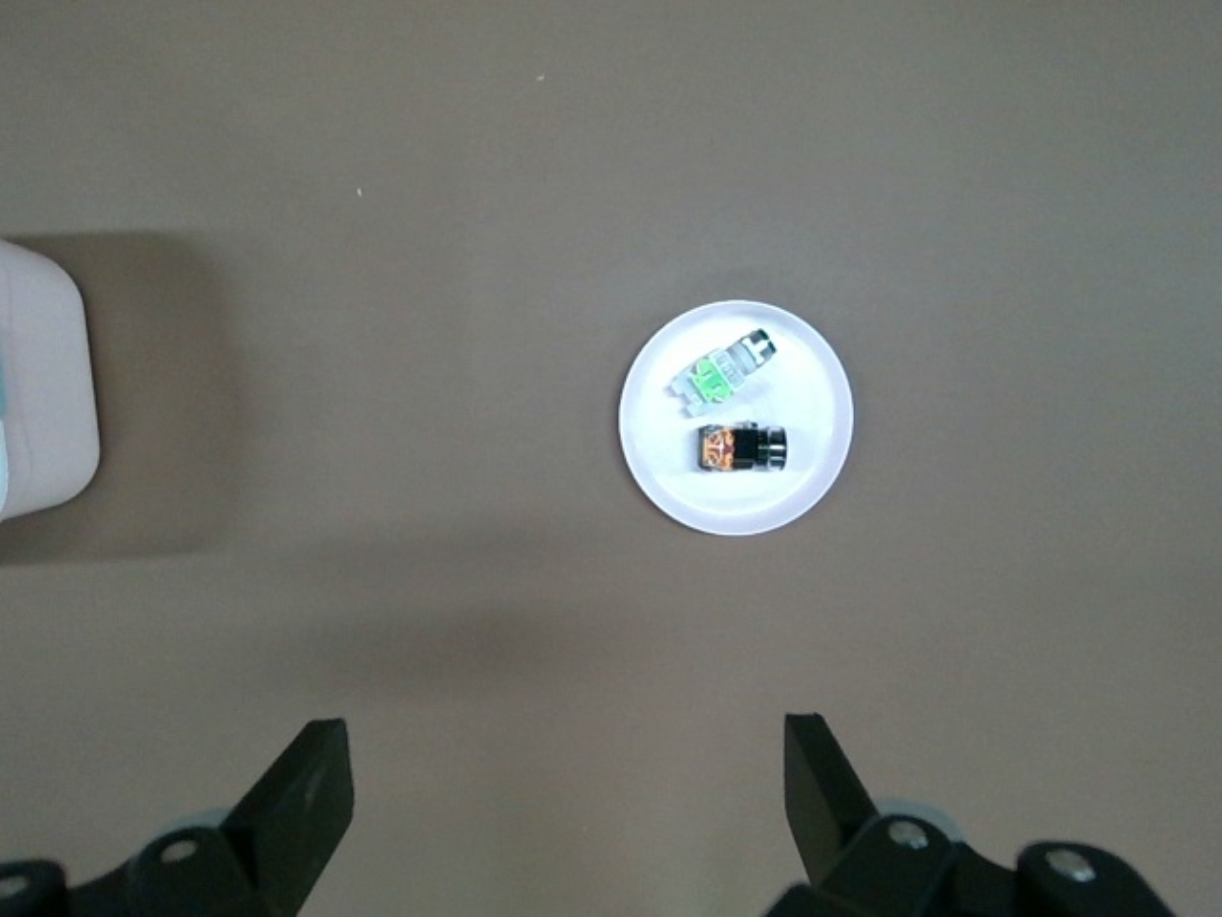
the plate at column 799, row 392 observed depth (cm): 59.4
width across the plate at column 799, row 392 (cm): 18.5
